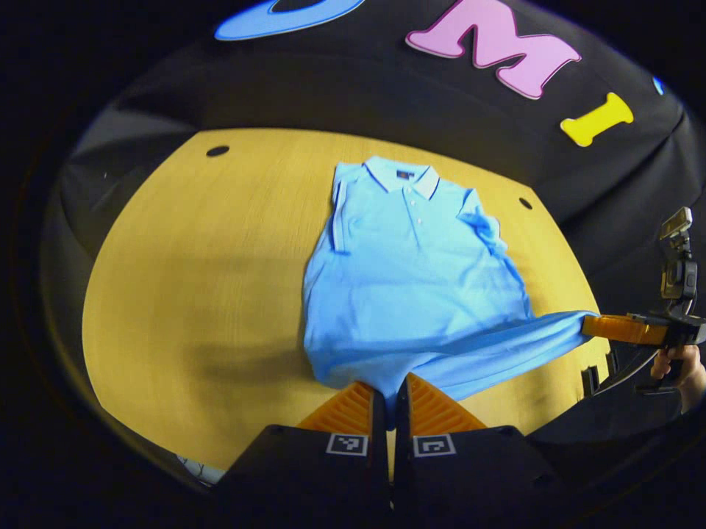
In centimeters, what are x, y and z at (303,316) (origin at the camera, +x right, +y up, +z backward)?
(-5.9, -6.6, -26.5)

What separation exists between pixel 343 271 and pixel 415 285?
0.10 m

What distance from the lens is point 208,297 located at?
0.26 m

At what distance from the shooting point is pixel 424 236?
1.225ft

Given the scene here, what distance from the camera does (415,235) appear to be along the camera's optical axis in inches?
14.59

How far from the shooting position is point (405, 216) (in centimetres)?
39.6

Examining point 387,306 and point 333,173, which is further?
point 333,173

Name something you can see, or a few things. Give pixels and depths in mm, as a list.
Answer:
- desk (197, 294): 253 mm
- shirt (413, 286): 307 mm

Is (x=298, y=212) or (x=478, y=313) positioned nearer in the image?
(x=478, y=313)

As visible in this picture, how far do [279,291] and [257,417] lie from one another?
17.1 cm

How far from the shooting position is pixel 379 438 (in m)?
0.07

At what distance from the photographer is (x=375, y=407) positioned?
0.09 meters

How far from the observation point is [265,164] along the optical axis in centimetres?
42.7

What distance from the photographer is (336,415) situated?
8.8 cm

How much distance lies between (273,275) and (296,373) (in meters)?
0.14

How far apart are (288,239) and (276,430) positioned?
0.29m

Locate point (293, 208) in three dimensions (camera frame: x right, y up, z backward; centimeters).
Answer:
(-9.7, 10.0, -36.4)

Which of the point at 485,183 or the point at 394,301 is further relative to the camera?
the point at 485,183
